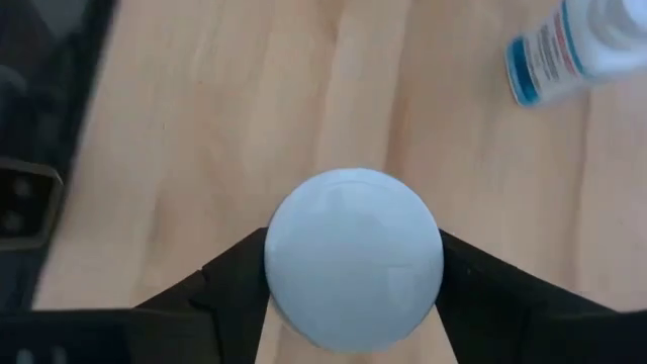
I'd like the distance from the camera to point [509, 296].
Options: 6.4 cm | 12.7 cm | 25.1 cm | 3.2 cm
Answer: 6.4 cm
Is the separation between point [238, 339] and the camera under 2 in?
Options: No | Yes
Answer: No
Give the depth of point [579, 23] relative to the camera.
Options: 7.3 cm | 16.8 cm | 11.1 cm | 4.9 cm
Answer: 16.8 cm
